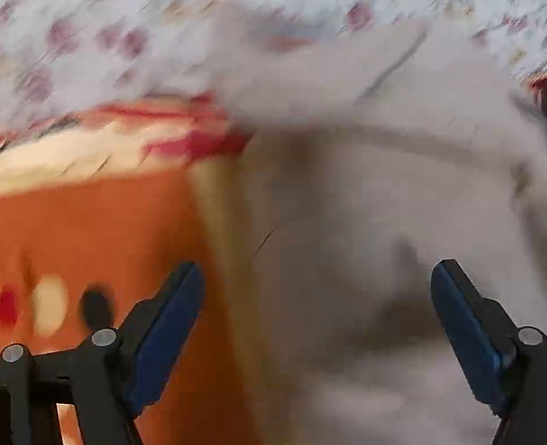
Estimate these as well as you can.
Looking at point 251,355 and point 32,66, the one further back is point 32,66.
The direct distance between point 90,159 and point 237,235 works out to 14.1cm.
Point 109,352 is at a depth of 7.4cm.
